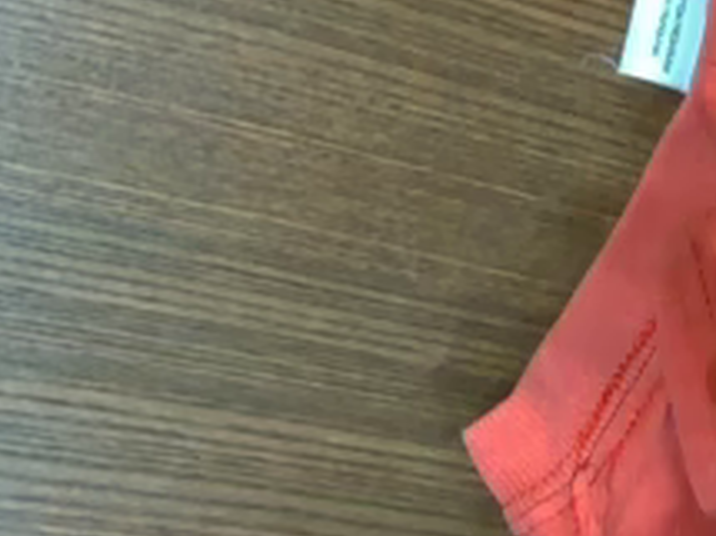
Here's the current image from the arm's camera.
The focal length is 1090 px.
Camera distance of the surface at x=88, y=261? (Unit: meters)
0.20 m.
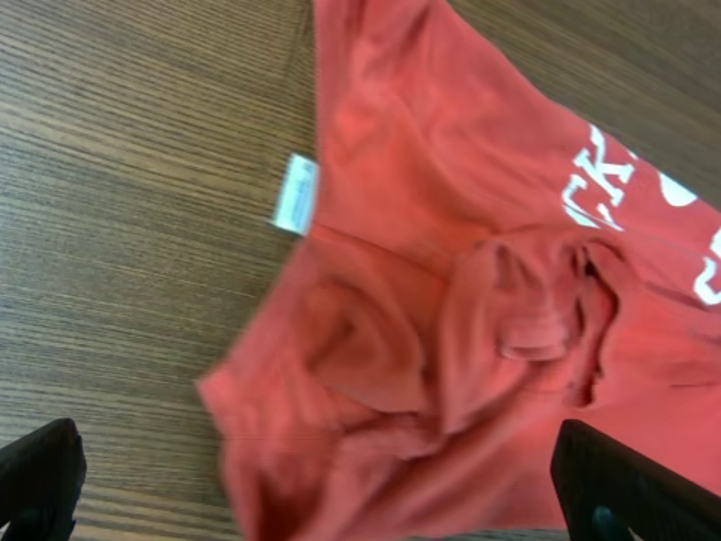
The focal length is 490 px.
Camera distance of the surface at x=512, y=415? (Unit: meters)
0.24 m.
